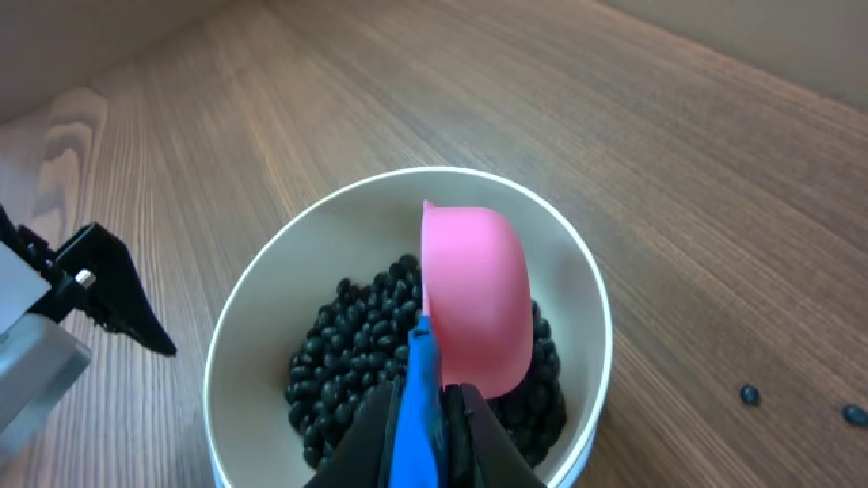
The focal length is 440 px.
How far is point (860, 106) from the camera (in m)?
0.294
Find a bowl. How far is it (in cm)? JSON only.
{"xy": [350, 235], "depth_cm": 24.1}
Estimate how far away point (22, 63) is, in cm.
65.9
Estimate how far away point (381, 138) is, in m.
0.413
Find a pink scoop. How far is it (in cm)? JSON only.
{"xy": [475, 269], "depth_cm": 14.1}
